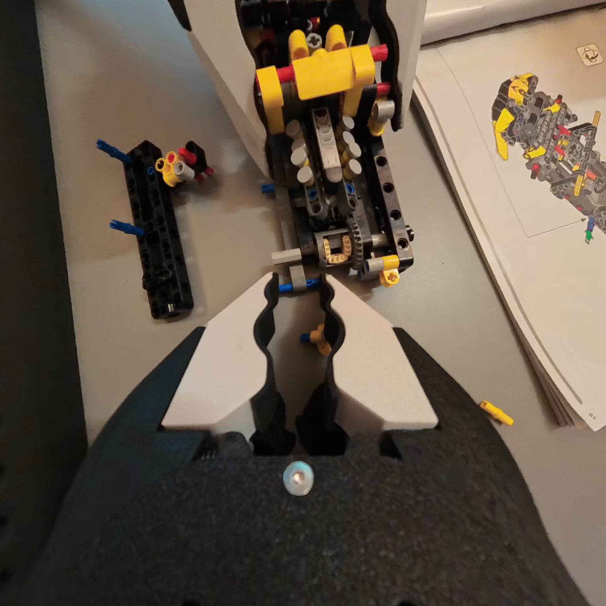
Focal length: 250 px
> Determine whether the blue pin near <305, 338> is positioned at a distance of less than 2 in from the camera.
No.
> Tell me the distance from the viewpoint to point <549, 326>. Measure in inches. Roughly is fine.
Around 6 in.
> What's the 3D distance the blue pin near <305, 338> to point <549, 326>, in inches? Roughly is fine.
Around 6 in.
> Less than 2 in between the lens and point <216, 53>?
No.
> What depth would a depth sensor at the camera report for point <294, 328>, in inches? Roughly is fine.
Around 6 in.
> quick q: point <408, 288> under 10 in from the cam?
Yes.
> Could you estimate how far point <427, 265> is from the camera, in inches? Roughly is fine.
Around 6 in.
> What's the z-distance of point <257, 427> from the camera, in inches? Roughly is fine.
Around 3 in.
